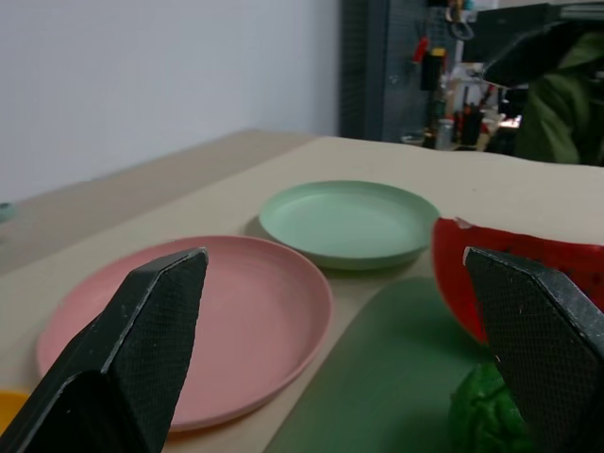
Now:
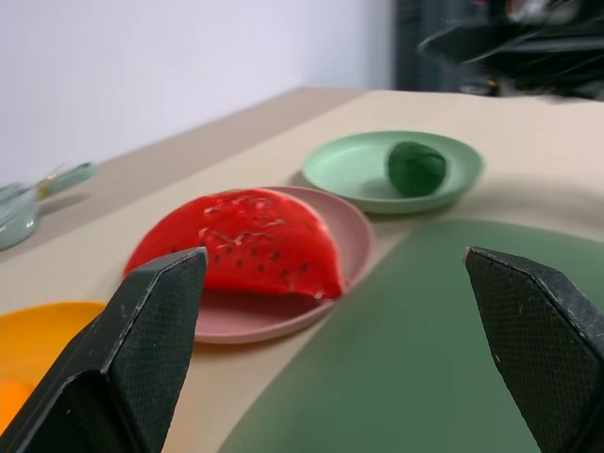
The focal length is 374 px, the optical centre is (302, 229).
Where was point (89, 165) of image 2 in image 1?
[7, 206]
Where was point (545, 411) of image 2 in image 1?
on the gripper
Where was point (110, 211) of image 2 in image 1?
[27, 263]
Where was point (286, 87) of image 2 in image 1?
[235, 129]
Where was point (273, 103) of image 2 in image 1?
[221, 144]
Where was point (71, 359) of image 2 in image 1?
on the gripper
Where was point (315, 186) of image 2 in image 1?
[272, 237]
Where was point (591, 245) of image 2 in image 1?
hidden
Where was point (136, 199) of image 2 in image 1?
[61, 248]
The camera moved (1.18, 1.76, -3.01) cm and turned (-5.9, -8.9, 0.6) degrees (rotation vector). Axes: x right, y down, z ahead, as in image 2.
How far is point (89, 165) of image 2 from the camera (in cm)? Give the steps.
In image 1: (7, 206)
Lens distortion: too large to triangulate
Depth by eye ≈ 46.8 cm
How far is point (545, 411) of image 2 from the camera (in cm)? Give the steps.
In image 1: it moves with the camera, so can't triangulate
Depth by eye ≈ 6.9 cm
